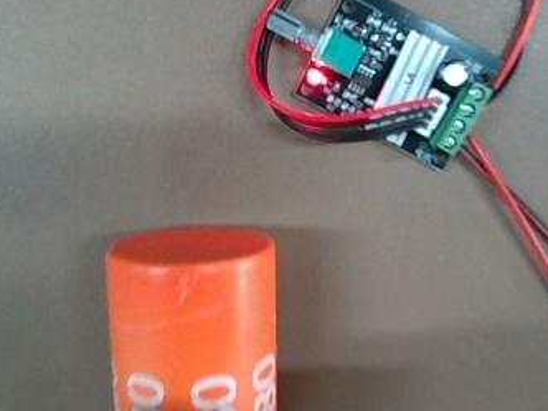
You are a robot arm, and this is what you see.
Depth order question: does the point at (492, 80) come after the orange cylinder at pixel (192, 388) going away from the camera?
yep

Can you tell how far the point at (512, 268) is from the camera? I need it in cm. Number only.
19.8

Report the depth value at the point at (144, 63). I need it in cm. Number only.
19.1

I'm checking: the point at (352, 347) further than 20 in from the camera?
nope

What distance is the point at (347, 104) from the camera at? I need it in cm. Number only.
18.5

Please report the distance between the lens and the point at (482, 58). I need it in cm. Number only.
18.2

